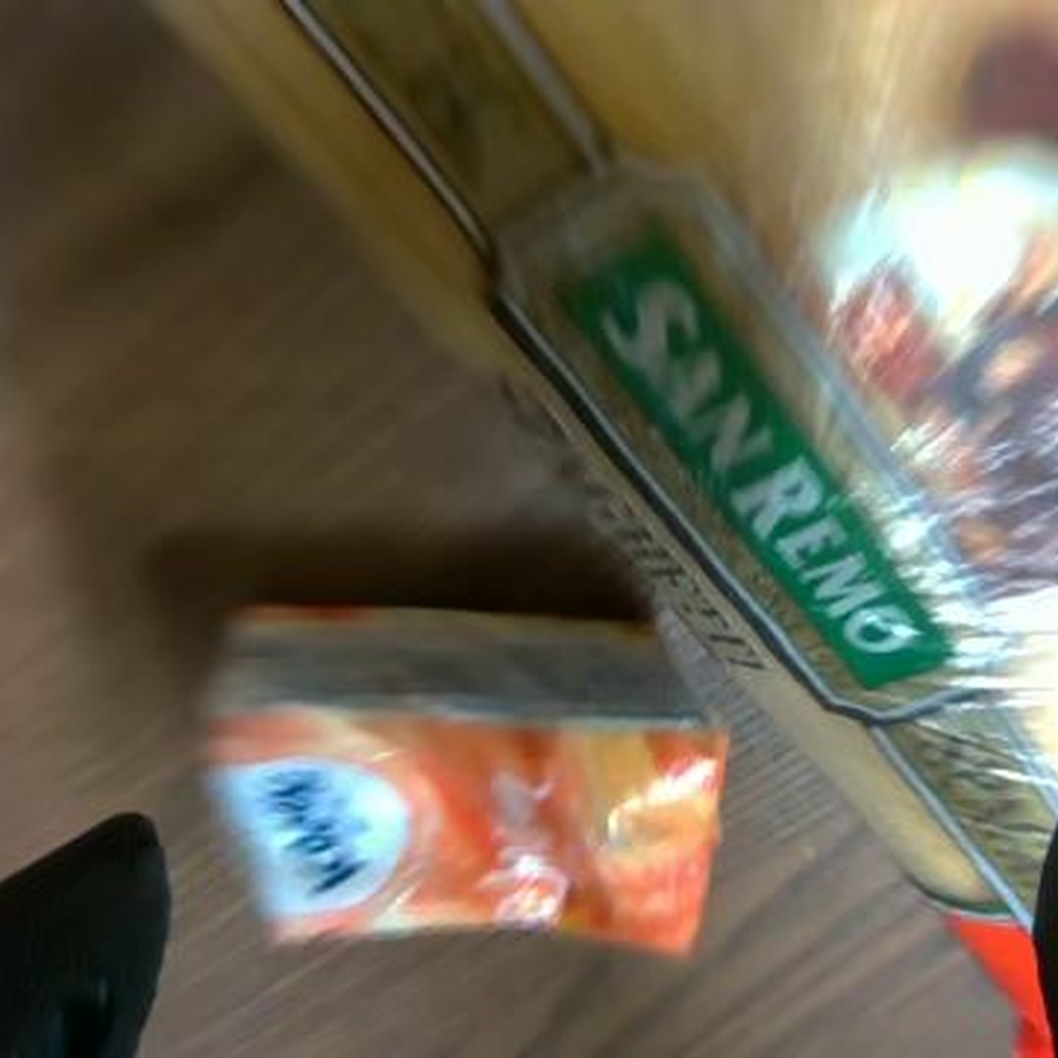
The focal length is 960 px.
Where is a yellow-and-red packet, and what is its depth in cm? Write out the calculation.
Position in the image: (471, 753)
Opposite edges: (213, 770), (719, 786)
Apparent size = √((719 - 213)² + (786 - 770)²) = 506 px
Actual size ≈ 7.0 cm
Distance = focal length × actual size / apparent size = 960 × 7.0 / 506 = 13.3 cm
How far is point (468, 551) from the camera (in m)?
0.149
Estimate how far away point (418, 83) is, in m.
0.086
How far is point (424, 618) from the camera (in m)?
0.139
